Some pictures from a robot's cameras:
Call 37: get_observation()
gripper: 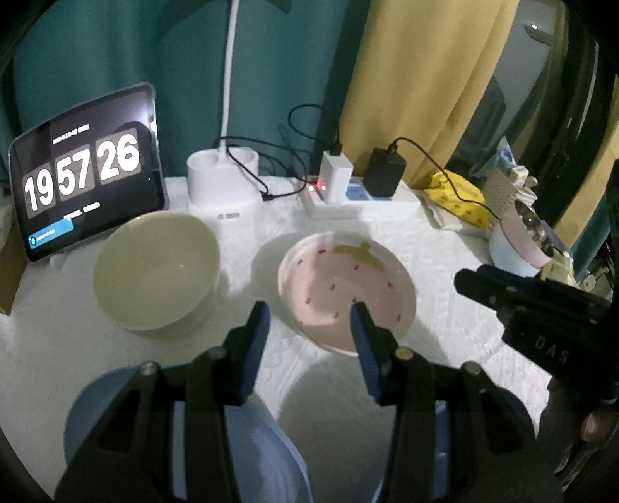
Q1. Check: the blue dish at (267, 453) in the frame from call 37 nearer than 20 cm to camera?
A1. Yes

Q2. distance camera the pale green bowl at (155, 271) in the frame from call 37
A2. 21.8 cm

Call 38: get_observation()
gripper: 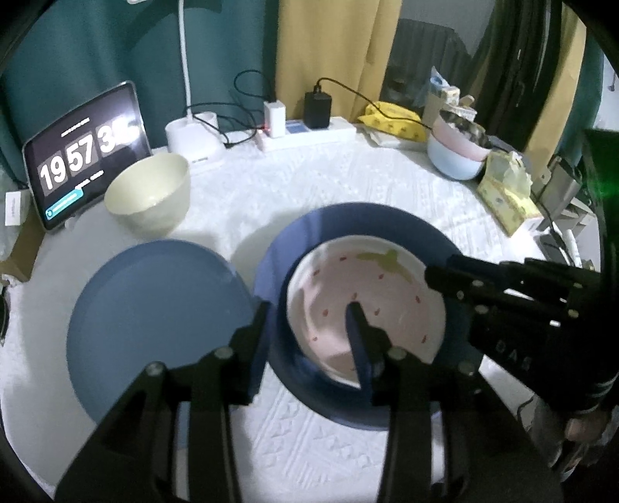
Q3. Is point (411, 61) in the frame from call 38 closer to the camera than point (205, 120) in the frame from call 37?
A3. No

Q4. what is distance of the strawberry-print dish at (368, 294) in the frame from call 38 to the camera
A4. 20.7 cm

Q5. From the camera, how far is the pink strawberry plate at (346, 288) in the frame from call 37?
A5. 25.0 cm

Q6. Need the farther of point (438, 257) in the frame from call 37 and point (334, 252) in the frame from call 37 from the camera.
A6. Point (438, 257) in the frame from call 37

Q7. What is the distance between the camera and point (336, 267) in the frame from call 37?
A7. 24.7 cm

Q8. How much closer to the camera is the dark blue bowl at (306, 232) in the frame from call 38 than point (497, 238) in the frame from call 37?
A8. 11.1 cm

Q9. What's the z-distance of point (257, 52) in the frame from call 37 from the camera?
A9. 20.3 cm

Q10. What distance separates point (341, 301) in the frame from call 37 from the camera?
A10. 24.0 cm

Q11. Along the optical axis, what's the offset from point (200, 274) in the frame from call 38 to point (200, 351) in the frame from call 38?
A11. -3.6 cm

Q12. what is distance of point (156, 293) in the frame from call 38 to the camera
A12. 20.0 cm

